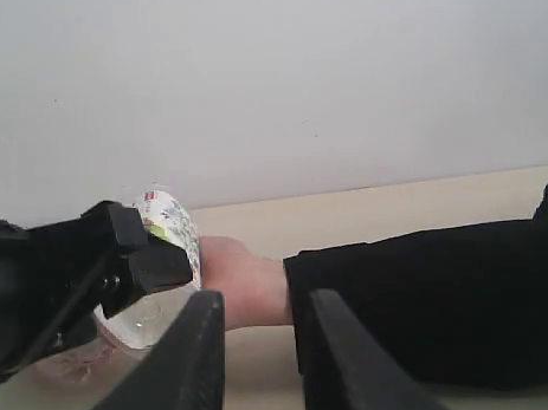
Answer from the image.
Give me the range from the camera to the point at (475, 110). 71.7 cm
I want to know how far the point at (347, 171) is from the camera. 74.5 cm
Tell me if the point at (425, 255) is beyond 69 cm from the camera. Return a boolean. false
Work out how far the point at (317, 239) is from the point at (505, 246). 29.1 cm
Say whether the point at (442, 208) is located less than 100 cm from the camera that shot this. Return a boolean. true
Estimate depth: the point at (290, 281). 39.6 cm
